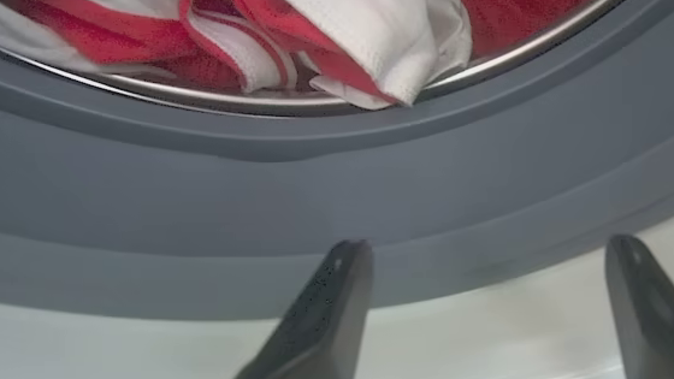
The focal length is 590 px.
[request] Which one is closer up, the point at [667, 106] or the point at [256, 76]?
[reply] The point at [667, 106] is closest.
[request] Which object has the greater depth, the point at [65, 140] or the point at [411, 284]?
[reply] The point at [65, 140], I'd say.
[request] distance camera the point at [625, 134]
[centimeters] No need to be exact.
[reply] Maybe 14 cm.
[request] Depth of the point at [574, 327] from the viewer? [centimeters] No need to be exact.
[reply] Maybe 19 cm.
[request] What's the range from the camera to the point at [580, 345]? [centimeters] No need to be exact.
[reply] The point at [580, 345] sits about 19 cm away.
